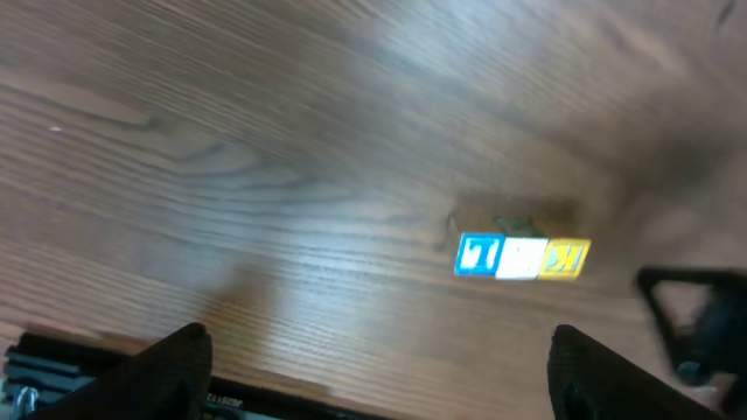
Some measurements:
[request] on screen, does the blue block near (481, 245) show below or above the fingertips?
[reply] Above.
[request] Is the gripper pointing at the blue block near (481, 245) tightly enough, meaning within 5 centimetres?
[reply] No.
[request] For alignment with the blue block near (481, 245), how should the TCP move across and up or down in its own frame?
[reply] Right by 7.0 centimetres and down by 5.9 centimetres.
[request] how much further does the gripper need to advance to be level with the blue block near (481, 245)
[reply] 14.5 centimetres.
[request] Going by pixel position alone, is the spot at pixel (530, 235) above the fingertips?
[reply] Yes.
